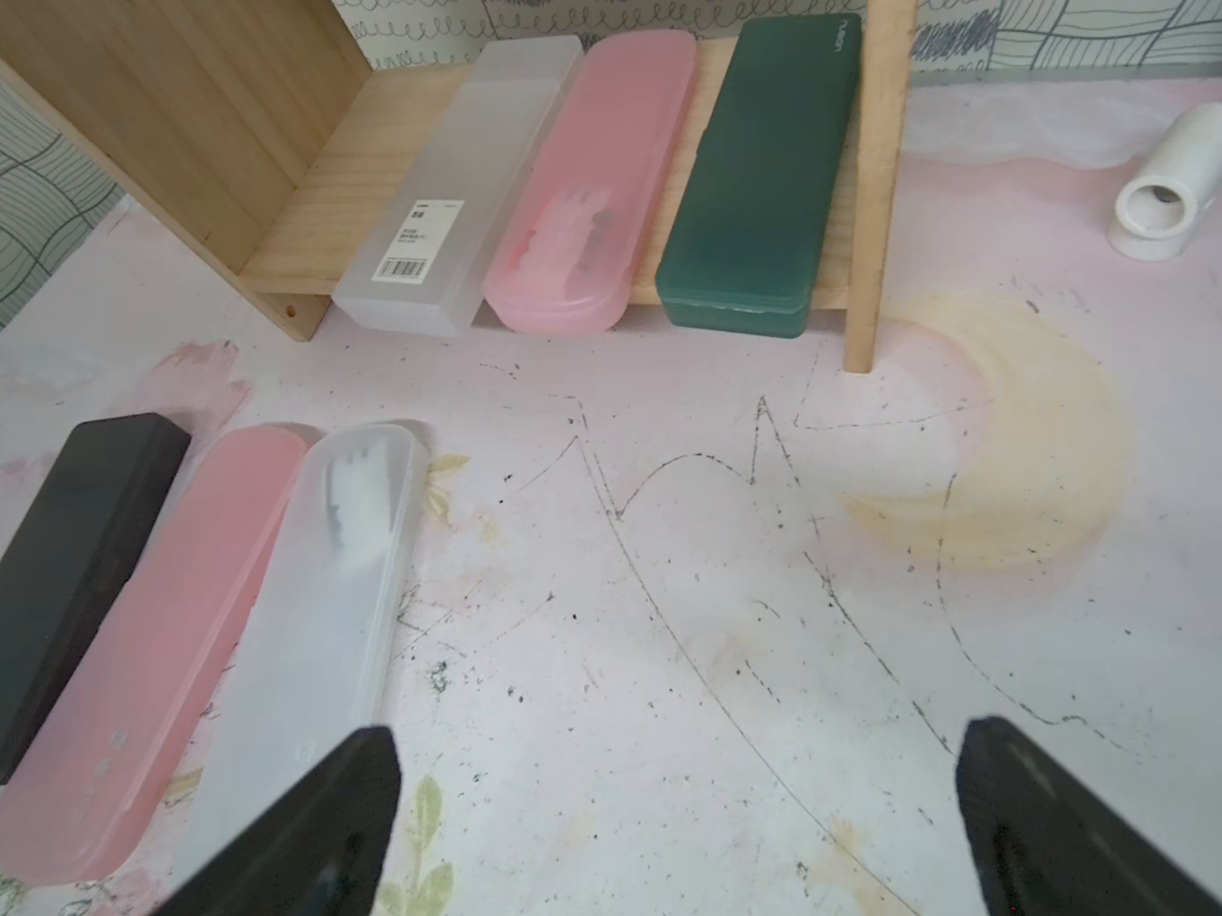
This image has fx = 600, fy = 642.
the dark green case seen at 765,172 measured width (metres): 0.073
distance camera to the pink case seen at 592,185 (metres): 0.324
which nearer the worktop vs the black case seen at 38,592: worktop
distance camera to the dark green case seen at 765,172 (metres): 0.293
